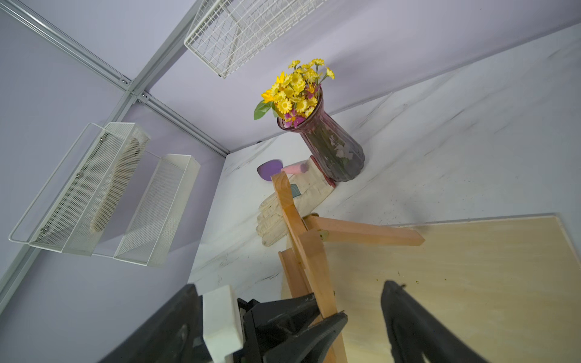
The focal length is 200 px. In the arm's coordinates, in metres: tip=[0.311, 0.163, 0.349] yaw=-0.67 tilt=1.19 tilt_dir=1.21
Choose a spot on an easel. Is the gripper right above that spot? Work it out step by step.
Easel: pixel (311, 258)
Spot straight below the gripper: (419, 322)
Error right in the picture ≈ -0.013 m
Error up in the picture ≈ 0.026 m
Picture right, in the arm's axes = (cos(yaw), sin(yaw)) = (cos(-0.67), sin(-0.67)) = (0.784, -0.621)
Picture up, in the arm's axes = (-sin(yaw), cos(yaw)) = (0.621, 0.784)
Move = error right × picture right + error up × picture up = -0.013 × (0.784, -0.621) + 0.026 × (0.621, 0.784) = (0.006, 0.028) m
Target = tip + move = (0.311, 0.163) + (0.006, 0.028) = (0.317, 0.191) m
Distance to move = √(0.006² + 0.028²) = 0.029 m
Lined up (within 0.02 m)? 0.029 ≥ 0.02, so no
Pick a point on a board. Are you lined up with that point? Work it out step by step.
Board: pixel (471, 282)
Spot straight below the gripper: (419, 322)
Error right in the picture ≈ 0.081 m
Error up in the picture ≈ 0.043 m
Picture right, in the arm's axes = (cos(yaw), sin(yaw)) = (cos(-0.67), sin(-0.67)) = (0.784, -0.621)
Picture up, in the arm's axes = (-sin(yaw), cos(yaw)) = (0.621, 0.784)
Move = error right × picture right + error up × picture up = 0.081 × (0.784, -0.621) + 0.043 × (0.621, 0.784) = (0.090, -0.017) m
Target = tip + move = (0.311, 0.163) + (0.090, -0.017) = (0.401, 0.146) m
Distance to move = √(0.090² + (-0.017)²) = 0.092 m
Lined up (within 0.02 m)? 0.092 ≥ 0.02, so no
